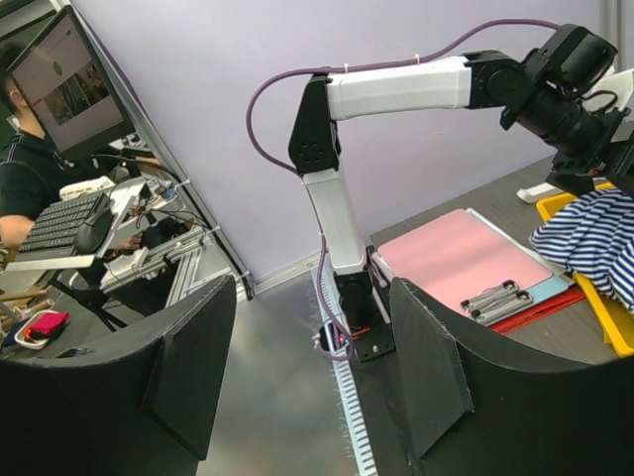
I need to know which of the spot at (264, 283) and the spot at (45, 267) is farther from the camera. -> spot at (264, 283)
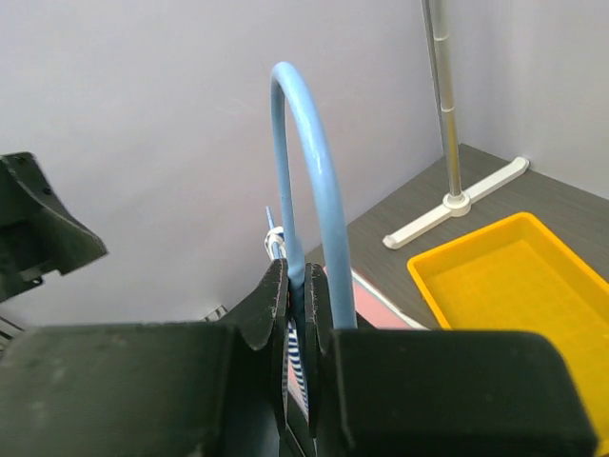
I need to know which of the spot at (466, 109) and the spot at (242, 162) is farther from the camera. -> spot at (466, 109)
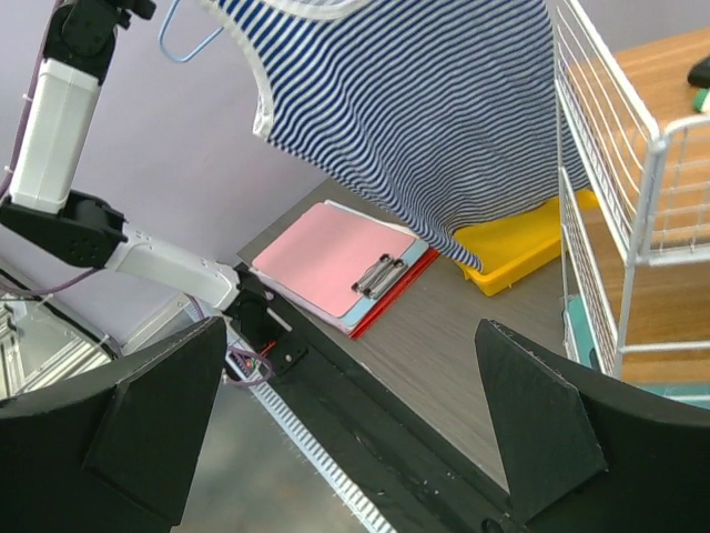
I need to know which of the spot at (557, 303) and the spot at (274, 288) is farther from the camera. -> spot at (274, 288)
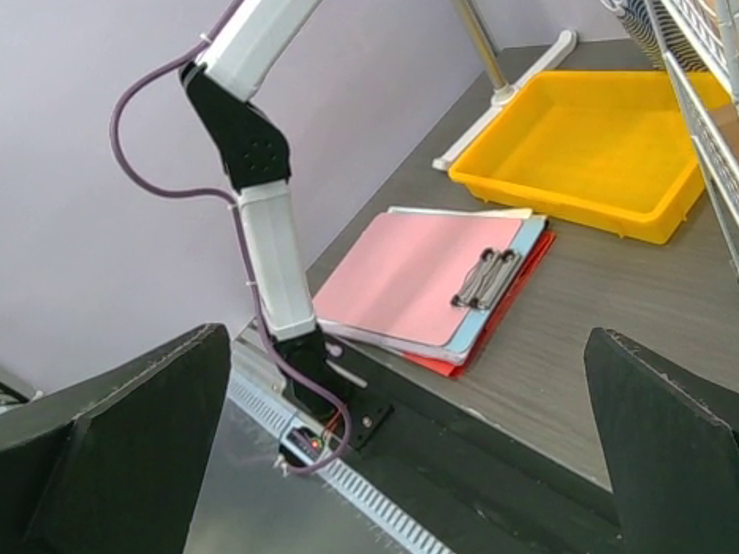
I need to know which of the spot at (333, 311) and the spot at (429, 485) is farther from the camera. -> spot at (333, 311)
